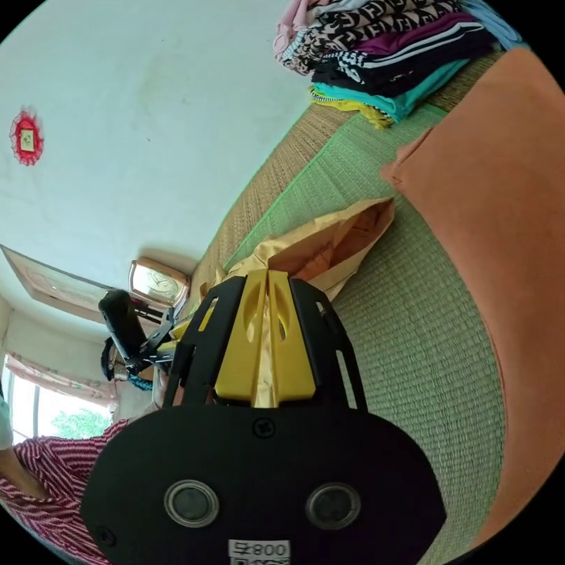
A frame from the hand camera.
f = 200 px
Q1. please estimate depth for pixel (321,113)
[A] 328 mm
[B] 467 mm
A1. B

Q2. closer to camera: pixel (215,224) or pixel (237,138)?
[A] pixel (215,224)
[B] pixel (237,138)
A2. B

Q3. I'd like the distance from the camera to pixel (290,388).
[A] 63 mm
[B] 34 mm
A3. A

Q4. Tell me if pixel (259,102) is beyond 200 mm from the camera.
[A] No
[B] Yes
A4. B

